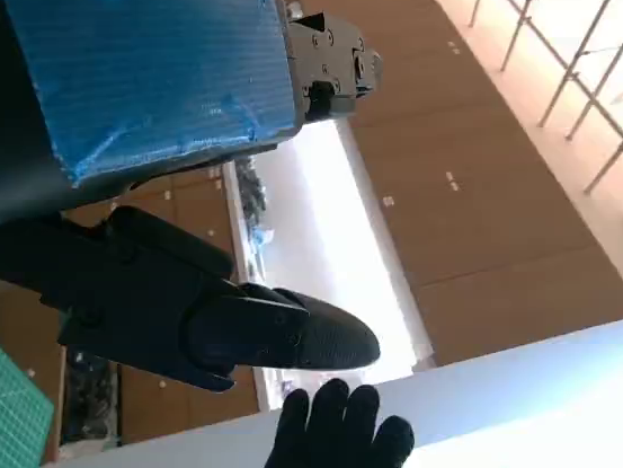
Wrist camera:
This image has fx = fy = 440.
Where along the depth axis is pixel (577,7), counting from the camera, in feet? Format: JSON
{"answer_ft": 9.3}
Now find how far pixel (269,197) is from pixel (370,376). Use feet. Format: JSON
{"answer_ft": 3.6}
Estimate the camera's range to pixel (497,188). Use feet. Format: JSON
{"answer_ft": 6.6}
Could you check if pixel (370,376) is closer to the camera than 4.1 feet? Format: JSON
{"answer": false}
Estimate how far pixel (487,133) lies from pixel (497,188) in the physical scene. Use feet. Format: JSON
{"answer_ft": 1.1}
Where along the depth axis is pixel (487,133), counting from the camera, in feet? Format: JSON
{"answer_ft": 7.2}
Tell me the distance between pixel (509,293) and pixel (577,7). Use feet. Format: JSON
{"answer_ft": 7.4}
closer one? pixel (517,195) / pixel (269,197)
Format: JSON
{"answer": "pixel (517,195)"}
